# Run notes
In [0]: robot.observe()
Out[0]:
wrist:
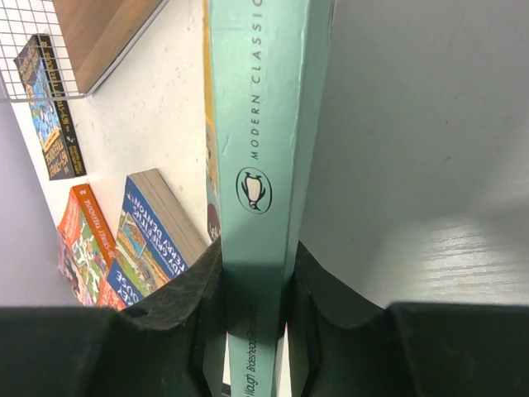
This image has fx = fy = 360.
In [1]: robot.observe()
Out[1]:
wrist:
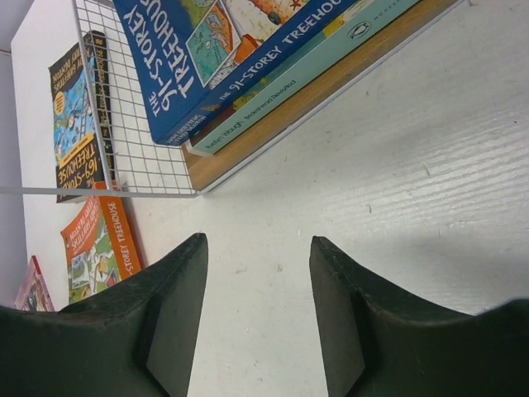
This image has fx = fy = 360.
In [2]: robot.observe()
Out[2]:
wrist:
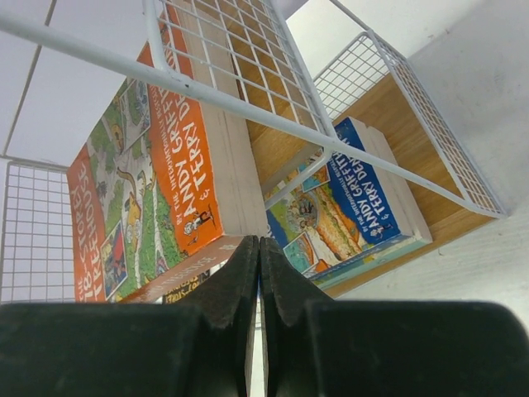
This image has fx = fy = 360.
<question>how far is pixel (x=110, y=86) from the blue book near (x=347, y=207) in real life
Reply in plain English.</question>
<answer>Around 25.0 cm.</answer>
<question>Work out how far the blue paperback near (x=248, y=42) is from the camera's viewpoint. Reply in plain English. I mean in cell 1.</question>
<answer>About 19.4 cm.</answer>
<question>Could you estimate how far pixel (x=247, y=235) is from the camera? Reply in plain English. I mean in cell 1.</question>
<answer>28.1 cm, roughly.</answer>
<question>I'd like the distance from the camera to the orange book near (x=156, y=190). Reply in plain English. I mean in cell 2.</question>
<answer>Depth: 18.4 cm.</answer>
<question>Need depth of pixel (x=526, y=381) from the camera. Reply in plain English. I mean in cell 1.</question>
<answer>About 3.3 cm from the camera.</answer>
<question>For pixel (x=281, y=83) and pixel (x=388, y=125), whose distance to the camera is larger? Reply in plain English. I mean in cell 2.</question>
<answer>Pixel (x=388, y=125) sits farther back.</answer>
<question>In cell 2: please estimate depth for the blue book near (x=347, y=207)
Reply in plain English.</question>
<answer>The blue book near (x=347, y=207) sits about 35.7 cm away.</answer>
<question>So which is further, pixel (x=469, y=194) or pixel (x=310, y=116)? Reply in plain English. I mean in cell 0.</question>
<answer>That's pixel (x=469, y=194).</answer>
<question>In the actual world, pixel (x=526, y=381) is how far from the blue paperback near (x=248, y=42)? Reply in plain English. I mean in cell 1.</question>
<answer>Around 19.3 cm.</answer>
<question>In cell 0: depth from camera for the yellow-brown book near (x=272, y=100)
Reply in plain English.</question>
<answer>The yellow-brown book near (x=272, y=100) sits about 7.1 cm away.</answer>
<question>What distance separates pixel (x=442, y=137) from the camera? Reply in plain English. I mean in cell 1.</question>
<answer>Roughly 18.5 cm.</answer>
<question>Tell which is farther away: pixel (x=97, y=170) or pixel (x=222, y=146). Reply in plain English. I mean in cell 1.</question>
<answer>That's pixel (x=97, y=170).</answer>
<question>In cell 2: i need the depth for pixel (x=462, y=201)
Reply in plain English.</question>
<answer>Estimated at 24.4 cm.</answer>
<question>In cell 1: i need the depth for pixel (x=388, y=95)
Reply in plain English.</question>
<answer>Looks like 20.5 cm.</answer>
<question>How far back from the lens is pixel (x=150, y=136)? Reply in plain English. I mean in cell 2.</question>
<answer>The camera is 19.6 cm from pixel (x=150, y=136).</answer>
